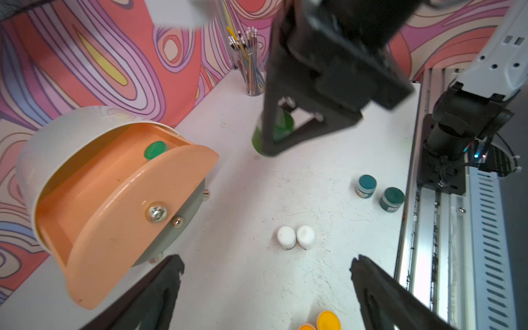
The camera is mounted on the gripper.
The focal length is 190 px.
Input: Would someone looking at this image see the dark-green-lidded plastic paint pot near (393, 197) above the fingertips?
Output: Yes.
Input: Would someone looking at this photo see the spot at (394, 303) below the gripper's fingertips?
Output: Yes.
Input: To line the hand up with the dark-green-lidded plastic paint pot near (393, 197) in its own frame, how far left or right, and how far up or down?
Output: 23.2cm to the right, 11.8cm down.
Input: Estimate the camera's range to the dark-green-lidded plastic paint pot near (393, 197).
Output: 33.4cm.
